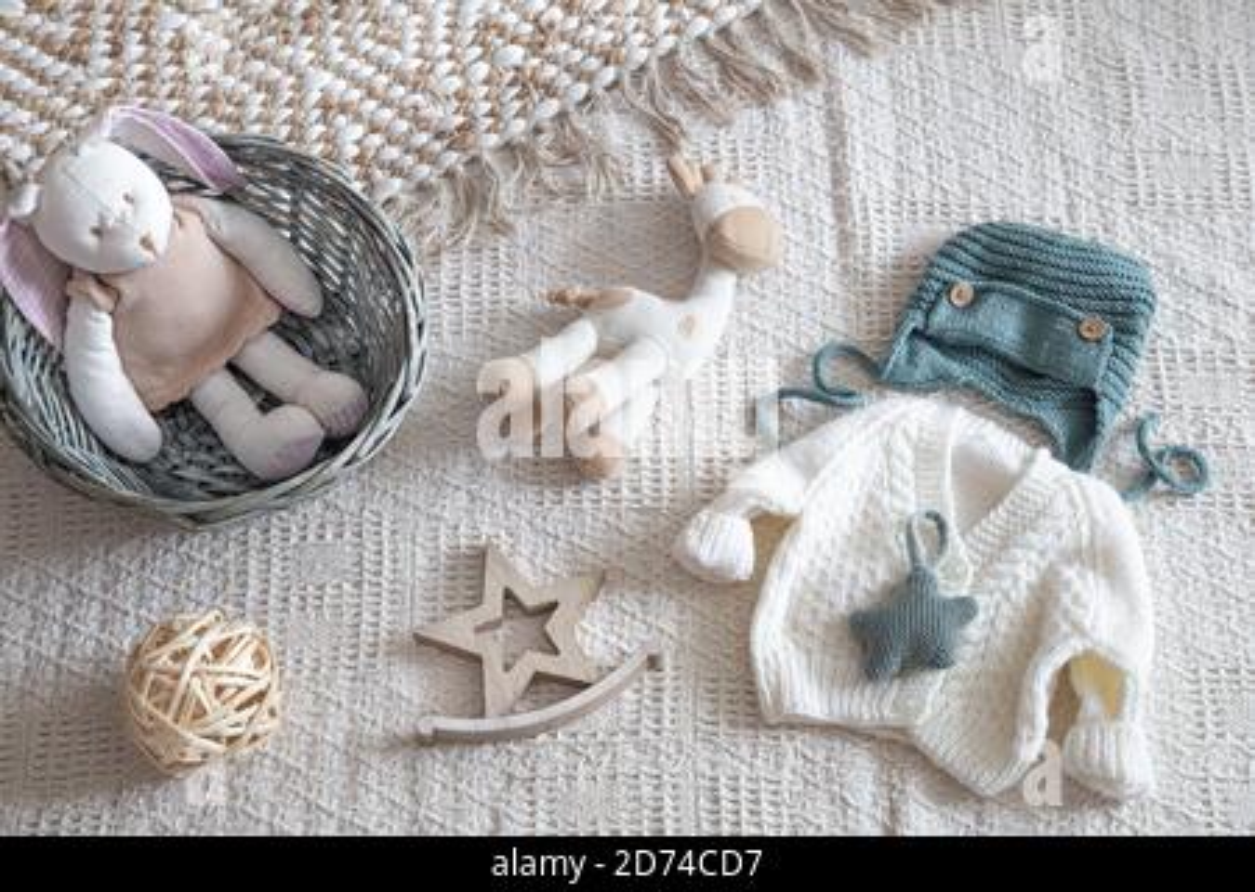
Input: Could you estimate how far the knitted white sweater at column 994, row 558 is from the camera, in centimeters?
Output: 169
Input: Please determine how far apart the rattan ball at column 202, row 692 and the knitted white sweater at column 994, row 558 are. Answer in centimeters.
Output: 50
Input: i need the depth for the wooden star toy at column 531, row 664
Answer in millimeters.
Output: 1682
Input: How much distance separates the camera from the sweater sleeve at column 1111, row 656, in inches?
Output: 65
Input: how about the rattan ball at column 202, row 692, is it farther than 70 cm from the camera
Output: yes
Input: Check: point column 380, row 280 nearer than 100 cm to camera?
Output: no
